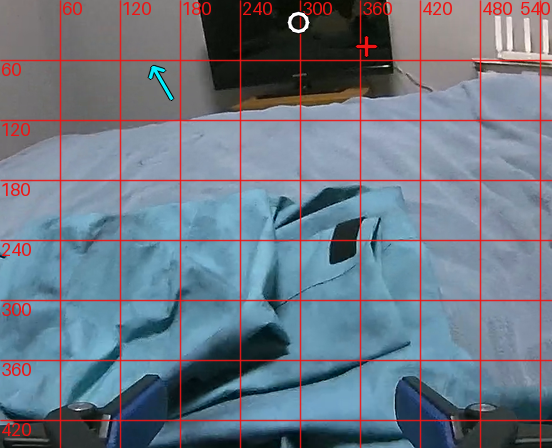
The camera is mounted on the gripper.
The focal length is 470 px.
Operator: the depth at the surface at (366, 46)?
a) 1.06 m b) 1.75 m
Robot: b
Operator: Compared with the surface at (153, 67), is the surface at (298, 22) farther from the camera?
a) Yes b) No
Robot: b
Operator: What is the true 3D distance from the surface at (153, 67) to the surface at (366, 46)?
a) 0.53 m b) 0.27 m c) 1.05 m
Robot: c
